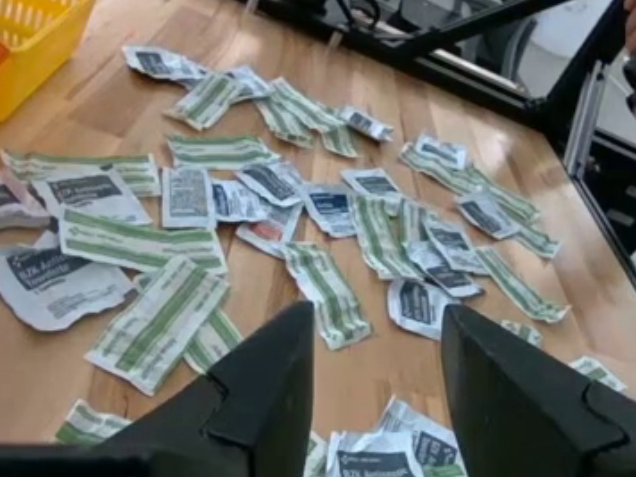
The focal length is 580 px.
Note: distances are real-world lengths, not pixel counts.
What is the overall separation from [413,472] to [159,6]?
52.8 cm

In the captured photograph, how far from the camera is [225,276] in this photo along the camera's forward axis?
32.8cm

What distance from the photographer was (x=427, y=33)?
72.9 cm

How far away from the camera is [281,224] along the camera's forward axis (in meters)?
0.39

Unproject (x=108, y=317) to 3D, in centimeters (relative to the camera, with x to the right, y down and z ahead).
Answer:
(-10.0, 3.8, 27.9)

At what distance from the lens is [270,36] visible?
2.178 feet

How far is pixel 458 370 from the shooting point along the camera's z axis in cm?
9.4

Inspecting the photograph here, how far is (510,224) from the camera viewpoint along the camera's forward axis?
527mm

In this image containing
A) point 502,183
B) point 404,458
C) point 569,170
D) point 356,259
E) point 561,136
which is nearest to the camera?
point 404,458

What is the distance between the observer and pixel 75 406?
23.8 cm

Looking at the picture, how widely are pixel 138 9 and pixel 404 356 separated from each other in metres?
0.44

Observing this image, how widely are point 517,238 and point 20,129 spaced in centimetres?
39.9

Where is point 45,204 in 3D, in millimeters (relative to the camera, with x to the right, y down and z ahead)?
(-147, -18, 315)

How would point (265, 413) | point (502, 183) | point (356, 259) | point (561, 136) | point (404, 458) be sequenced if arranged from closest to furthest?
1. point (265, 413)
2. point (404, 458)
3. point (356, 259)
4. point (502, 183)
5. point (561, 136)

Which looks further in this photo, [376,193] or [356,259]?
[376,193]

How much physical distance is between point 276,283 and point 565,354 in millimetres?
215

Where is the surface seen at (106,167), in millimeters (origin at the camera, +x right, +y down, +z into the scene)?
(-131, -44, 361)

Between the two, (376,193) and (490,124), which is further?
(490,124)

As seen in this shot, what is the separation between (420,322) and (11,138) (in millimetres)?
274

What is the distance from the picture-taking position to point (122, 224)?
327 mm

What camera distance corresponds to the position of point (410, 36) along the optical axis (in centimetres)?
74.5

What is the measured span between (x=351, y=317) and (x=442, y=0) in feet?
7.99

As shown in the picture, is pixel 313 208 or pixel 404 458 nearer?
pixel 404 458
